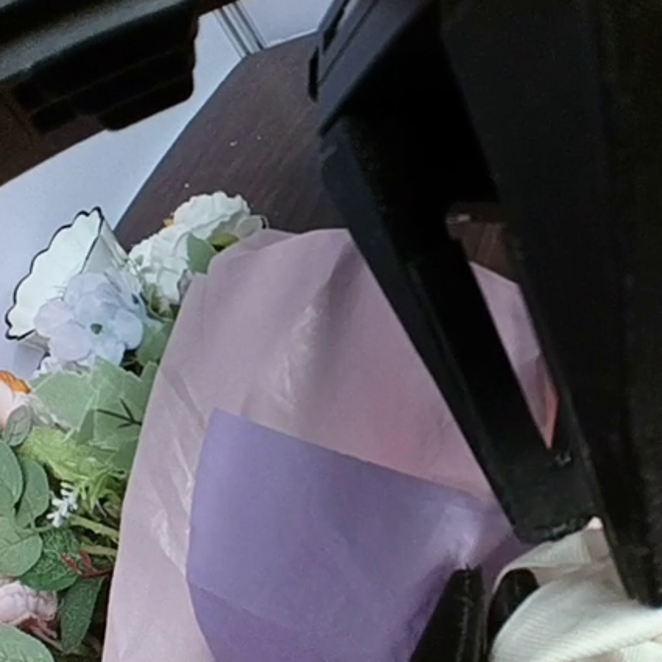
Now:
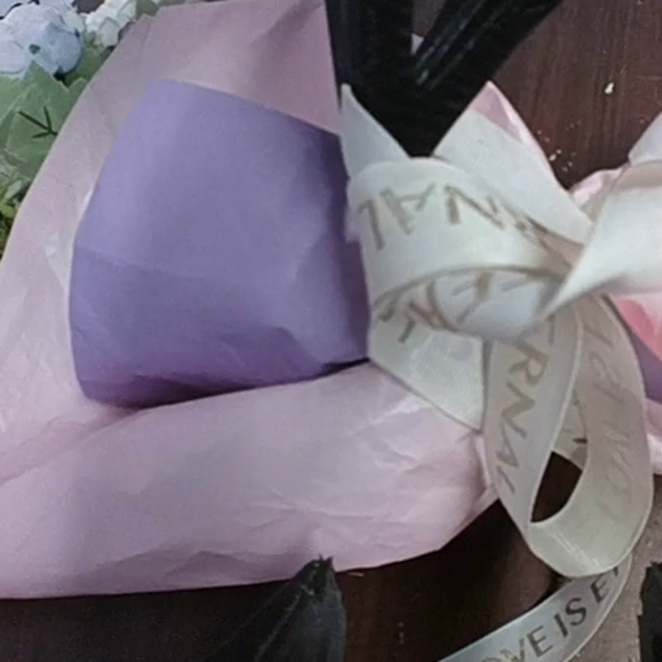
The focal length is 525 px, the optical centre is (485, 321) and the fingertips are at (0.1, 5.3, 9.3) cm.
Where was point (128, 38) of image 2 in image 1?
[186, 308]
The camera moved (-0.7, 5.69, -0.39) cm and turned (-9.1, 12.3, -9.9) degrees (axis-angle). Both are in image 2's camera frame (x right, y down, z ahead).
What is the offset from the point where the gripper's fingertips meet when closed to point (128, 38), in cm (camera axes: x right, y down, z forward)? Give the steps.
Same point in image 1: (186, 308)
Lens distortion: too large to triangulate
Depth ≈ 15.4 cm
Right of the camera ≈ -14.1 cm
Down from the camera ≈ -11.2 cm
Offset = (right, down, depth) - fingertips = (-14.1, -11.2, 15.4) - (0.1, 5.3, 9.3) = (-14.2, -16.5, 6.1) cm
Is that point where the fingertips would close? no
